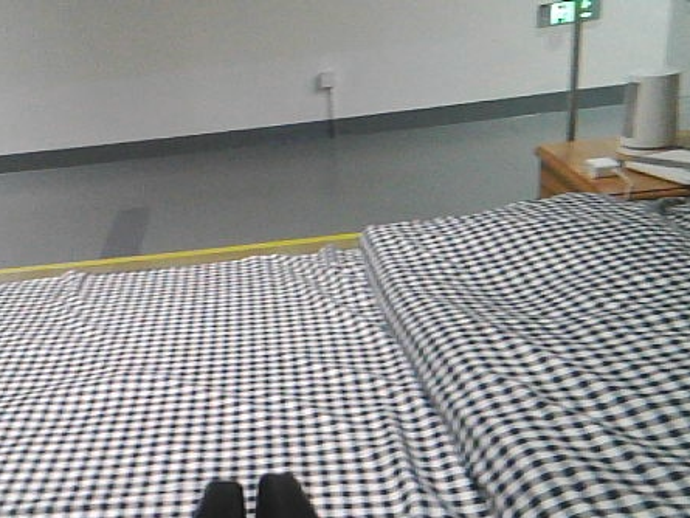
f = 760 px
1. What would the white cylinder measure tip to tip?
0.18 metres.
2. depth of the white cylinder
1.80 metres.
